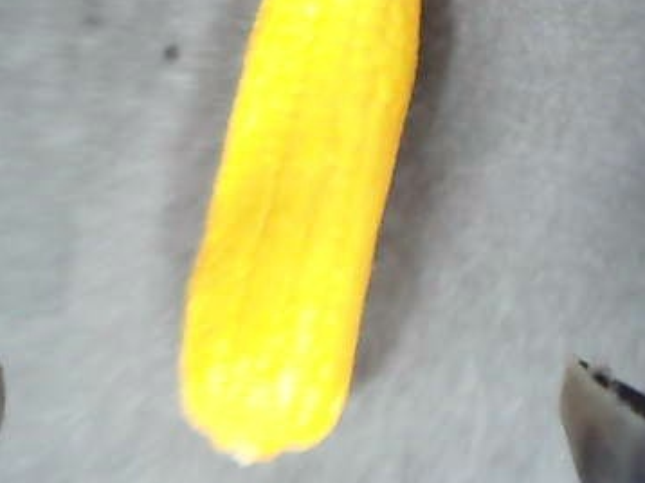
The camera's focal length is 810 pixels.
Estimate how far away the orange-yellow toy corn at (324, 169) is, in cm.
18.6
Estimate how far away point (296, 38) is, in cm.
18.2
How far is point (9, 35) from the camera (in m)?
0.22
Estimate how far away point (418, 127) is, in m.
0.21
